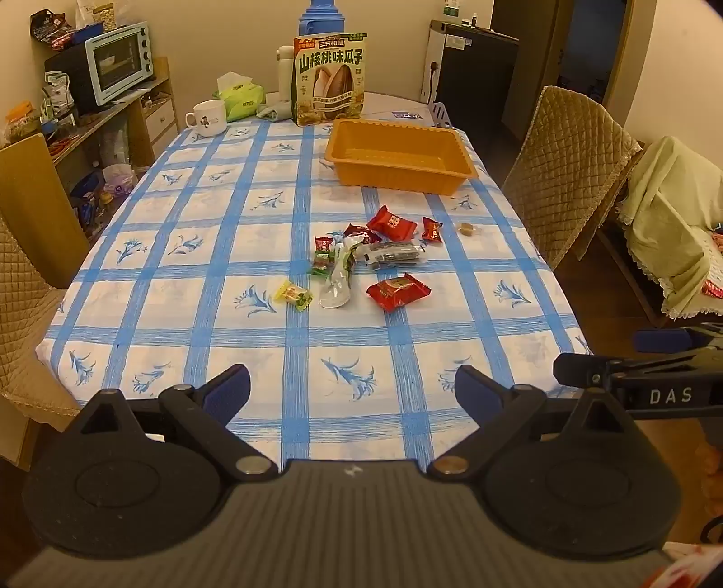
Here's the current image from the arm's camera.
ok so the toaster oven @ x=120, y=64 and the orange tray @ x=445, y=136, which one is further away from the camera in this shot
The toaster oven.
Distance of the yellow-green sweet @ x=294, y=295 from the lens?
Roughly 41.6cm.
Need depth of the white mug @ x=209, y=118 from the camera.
Roughly 72.0cm.
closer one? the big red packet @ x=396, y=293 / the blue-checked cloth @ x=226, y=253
The big red packet.
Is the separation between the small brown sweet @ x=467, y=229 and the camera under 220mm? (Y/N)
N.
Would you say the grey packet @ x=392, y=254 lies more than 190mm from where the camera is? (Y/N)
Y.
